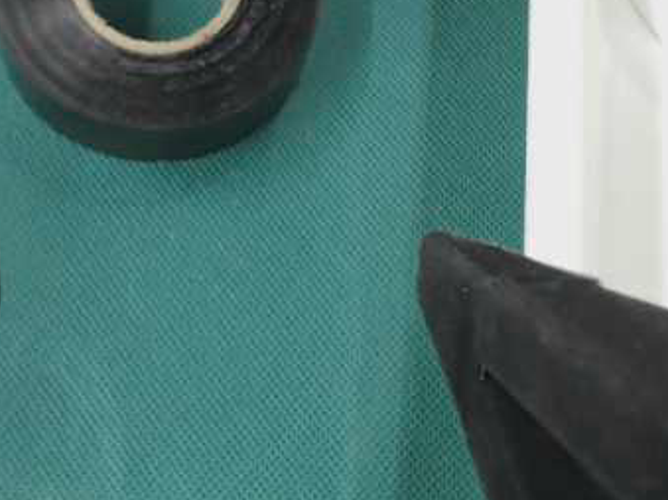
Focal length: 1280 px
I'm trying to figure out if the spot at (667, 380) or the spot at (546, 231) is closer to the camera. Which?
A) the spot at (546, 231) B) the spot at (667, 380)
B
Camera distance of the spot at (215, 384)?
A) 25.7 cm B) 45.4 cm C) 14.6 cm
A
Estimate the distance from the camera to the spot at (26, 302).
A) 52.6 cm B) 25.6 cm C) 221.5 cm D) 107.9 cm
B
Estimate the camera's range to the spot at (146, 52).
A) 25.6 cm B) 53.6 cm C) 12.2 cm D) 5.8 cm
A
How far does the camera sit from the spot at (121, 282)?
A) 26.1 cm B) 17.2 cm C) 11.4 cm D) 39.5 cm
A
